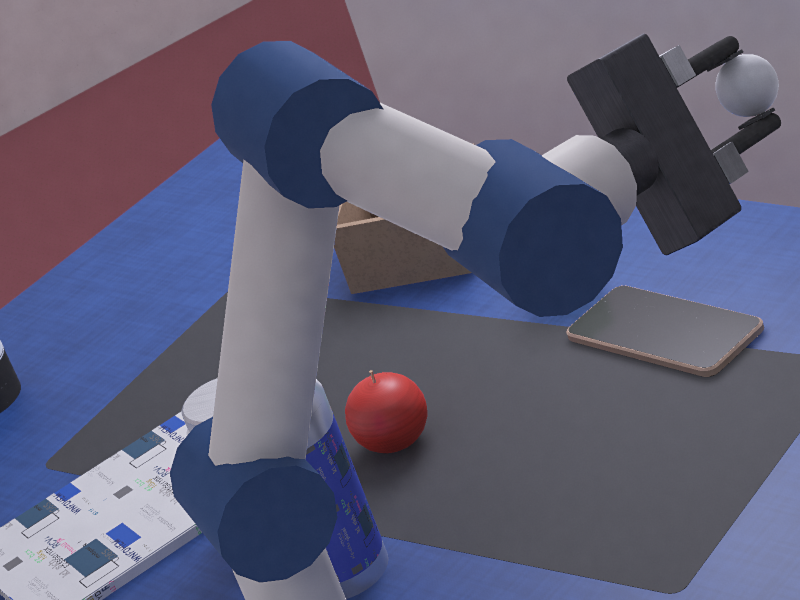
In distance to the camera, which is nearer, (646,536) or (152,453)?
(646,536)

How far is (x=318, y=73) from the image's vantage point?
1.26 metres

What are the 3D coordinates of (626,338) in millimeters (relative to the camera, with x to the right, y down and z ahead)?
(174, 30, 1720)

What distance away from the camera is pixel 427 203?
1.24 metres

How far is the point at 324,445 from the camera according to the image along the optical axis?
151.3 cm

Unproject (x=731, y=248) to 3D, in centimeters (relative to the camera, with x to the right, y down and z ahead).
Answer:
(26.6, -4.1, 180.0)

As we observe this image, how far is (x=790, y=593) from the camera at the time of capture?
143.0cm

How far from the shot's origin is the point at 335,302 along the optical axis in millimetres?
1919

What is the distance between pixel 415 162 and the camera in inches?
49.09

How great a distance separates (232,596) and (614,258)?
0.50 m

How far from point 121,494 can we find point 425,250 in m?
0.34

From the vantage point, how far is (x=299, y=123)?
1253mm

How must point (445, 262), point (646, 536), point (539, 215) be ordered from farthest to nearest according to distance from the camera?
point (445, 262)
point (646, 536)
point (539, 215)

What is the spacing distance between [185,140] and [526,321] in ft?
7.70

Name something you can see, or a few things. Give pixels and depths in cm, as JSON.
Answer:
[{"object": "phone", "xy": [666, 330], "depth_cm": 171.3}]

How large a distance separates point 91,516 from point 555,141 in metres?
0.77

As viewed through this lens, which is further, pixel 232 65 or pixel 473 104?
pixel 473 104

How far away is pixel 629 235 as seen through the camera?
6.121 ft
